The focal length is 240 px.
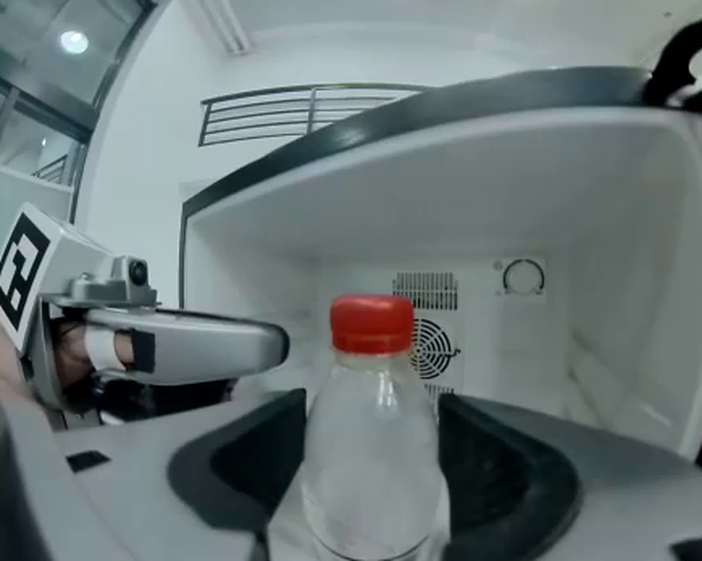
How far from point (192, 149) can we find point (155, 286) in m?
1.819

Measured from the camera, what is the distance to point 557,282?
21.1 cm

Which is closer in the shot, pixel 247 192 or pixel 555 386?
pixel 247 192

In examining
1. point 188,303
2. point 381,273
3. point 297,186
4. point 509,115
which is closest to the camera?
point 509,115

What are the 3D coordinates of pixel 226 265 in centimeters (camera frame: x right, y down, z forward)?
(-14.6, -1.7, 27.0)

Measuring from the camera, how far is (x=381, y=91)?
2.743 m

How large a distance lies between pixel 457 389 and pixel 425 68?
4198 mm

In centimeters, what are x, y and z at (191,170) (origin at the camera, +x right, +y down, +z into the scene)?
(-209.2, -140.7, 271.4)

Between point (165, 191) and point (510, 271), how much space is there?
3545 millimetres

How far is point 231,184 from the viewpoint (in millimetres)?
184

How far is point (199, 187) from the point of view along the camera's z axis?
2.952 metres

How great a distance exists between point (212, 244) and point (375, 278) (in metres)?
0.214

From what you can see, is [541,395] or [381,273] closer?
[541,395]

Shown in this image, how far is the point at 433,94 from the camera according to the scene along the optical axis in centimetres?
9.1

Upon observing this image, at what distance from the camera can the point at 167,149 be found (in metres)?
2.413

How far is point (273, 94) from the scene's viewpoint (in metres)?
2.810

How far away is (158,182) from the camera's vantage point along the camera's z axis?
2.401 meters

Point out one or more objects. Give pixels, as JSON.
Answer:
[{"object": "clear bottle", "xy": [368, 474]}]
